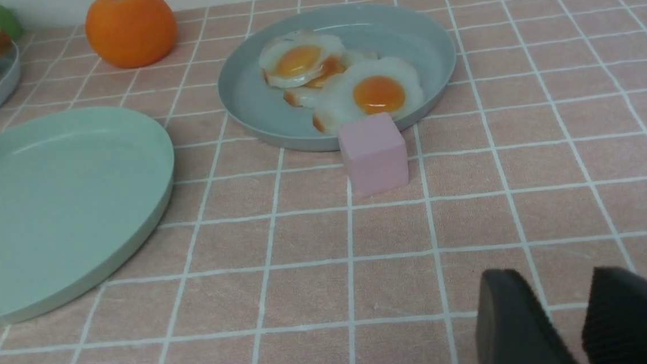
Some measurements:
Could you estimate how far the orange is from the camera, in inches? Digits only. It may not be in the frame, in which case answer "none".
17.8

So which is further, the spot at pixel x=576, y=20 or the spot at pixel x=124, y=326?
spot at pixel x=576, y=20

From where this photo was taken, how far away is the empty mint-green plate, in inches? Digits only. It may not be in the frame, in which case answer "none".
14.5

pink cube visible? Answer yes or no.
Yes

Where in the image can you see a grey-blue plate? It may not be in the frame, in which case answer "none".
x=406, y=32

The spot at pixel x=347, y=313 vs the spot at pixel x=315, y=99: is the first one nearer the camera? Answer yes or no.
Yes

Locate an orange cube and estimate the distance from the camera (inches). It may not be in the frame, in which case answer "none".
none

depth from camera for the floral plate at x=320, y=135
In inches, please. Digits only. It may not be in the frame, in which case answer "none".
none

